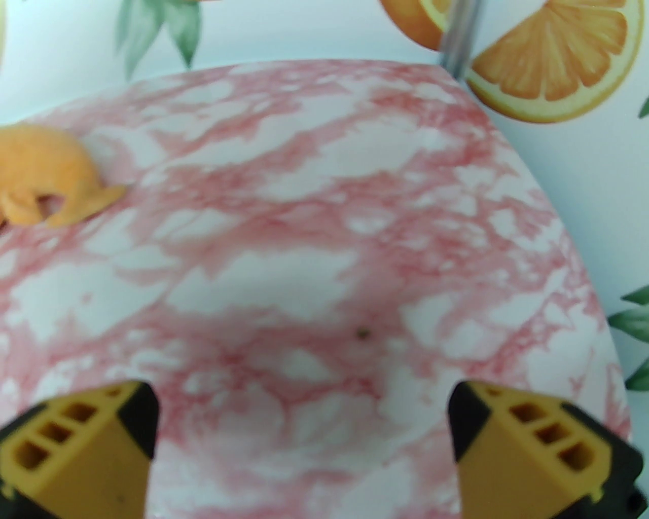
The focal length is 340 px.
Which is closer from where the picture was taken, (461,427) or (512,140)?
(461,427)

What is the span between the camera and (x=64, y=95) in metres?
0.319

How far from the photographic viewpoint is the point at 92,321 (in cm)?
17.1

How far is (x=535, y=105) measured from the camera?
28.2 centimetres

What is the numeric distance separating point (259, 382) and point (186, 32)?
0.365 metres

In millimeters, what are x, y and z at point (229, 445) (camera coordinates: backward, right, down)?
(-142, -37, 100)

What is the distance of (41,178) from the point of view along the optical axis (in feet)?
0.621

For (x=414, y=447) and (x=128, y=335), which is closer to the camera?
(x=414, y=447)

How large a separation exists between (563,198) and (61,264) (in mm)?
455

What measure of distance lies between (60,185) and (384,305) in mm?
240

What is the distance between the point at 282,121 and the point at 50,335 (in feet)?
0.806

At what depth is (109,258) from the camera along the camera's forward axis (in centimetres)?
19.5

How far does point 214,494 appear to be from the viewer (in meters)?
0.127

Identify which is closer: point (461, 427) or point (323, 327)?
point (461, 427)

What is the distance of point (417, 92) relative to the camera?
1.069 ft

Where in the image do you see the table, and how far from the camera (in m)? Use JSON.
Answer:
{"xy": [284, 284], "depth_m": 0.194}

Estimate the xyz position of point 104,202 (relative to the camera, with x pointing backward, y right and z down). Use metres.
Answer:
(-0.212, -0.145, -0.031)

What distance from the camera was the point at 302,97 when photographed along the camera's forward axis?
30.0cm
